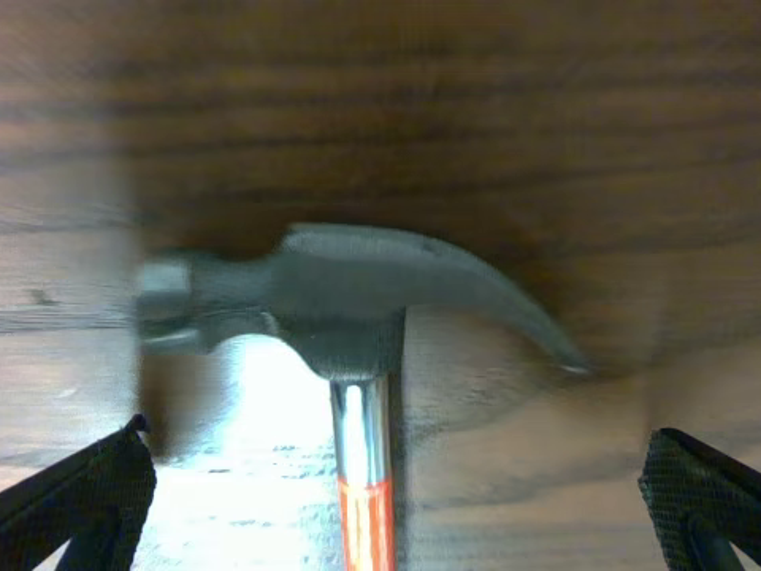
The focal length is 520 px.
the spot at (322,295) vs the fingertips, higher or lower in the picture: Higher.
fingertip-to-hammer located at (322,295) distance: 4 centimetres.
